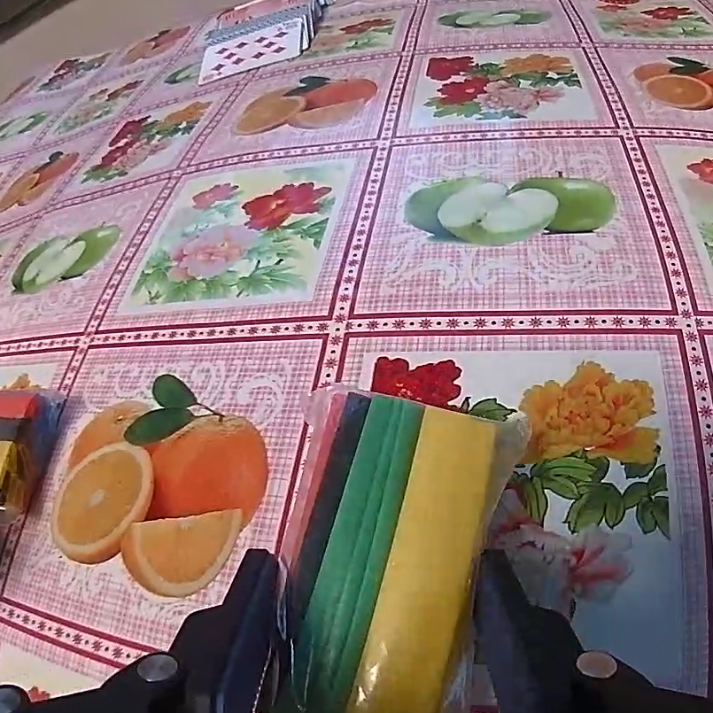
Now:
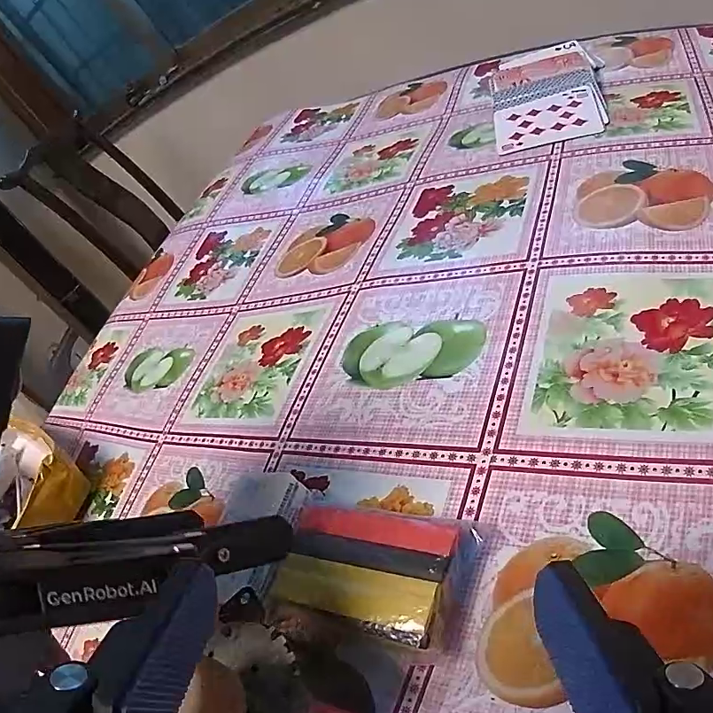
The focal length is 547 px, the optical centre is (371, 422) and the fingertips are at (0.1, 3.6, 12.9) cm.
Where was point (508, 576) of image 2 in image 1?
[81, 440]
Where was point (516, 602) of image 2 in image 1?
[85, 464]
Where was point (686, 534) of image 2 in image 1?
[238, 389]
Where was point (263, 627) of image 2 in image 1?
out of view
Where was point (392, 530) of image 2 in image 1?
out of view
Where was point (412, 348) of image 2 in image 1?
[62, 256]
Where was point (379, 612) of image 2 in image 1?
out of view
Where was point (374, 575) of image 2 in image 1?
out of view
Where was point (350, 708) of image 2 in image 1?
out of view
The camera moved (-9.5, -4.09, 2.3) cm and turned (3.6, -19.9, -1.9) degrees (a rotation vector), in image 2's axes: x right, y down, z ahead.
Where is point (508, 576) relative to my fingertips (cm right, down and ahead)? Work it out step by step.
In image 1: (81, 440)
Lens distortion: too large to triangulate
Estimated depth ≈ 20.0 cm
Right of the camera ≈ 5.3 cm
Down from the camera ≈ 5.9 cm
From the fingertips = (right, down, depth) − fingertips = (5.3, 5.9, 20.0) − (0.1, 3.6, 12.9) = (5.2, 2.3, 7.1) cm
Would the fingertips close on that exact spot? no
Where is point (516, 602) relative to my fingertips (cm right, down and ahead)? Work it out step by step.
In image 1: (85, 464)
Lens distortion: too large to triangulate
Estimated depth ≈ 19.3 cm
Right of the camera ≈ 5.5 cm
Down from the camera ≈ 6.8 cm
From the fingertips = (right, down, depth) − fingertips = (5.5, 6.8, 19.3) − (0.1, 3.6, 12.9) = (5.4, 3.2, 6.4) cm
Would the fingertips close on that exact spot? no
